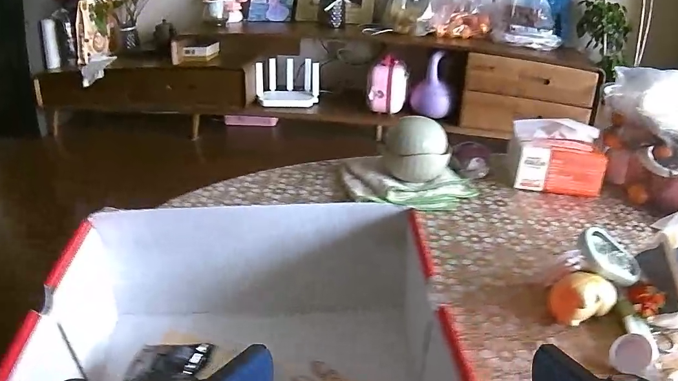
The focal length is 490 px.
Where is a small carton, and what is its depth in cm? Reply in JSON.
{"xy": [677, 284], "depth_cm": 43.4}
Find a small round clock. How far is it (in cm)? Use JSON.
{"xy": [606, 255], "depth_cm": 44.7}
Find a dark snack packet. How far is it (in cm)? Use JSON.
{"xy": [167, 365], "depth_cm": 28.4}
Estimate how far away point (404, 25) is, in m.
1.656
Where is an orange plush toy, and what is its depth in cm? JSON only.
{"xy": [580, 297], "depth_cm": 40.8}
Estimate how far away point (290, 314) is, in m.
0.423
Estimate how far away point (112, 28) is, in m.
1.857
